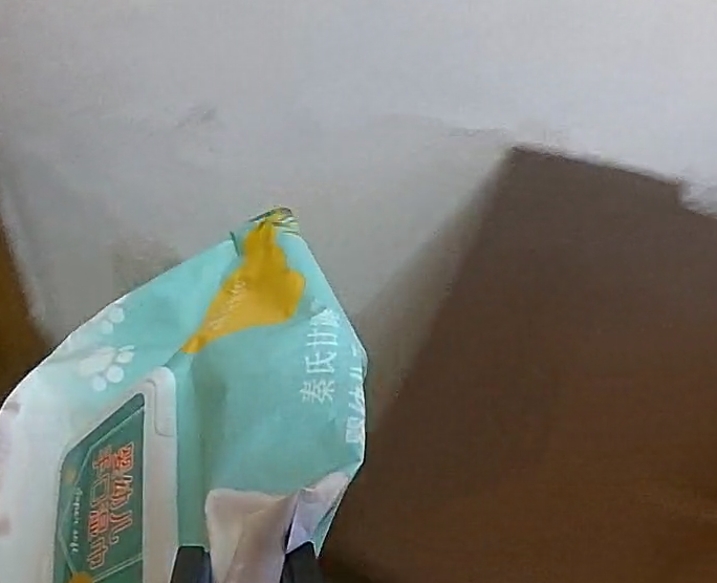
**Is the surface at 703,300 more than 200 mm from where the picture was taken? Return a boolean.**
True

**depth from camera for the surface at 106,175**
676 mm.

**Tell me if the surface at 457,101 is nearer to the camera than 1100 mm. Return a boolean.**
True

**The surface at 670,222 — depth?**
398 mm.

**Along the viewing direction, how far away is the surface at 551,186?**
436 mm.

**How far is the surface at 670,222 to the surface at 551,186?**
87 mm.

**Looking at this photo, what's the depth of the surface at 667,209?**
415 mm.

